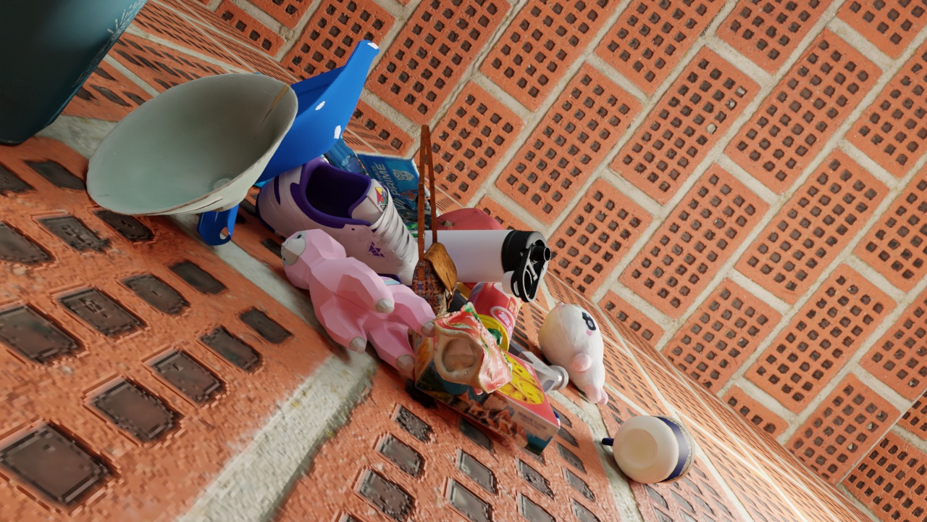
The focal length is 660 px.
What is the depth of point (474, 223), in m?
0.951
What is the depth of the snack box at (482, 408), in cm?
68.0
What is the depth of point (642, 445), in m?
0.793
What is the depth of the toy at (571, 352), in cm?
109.0
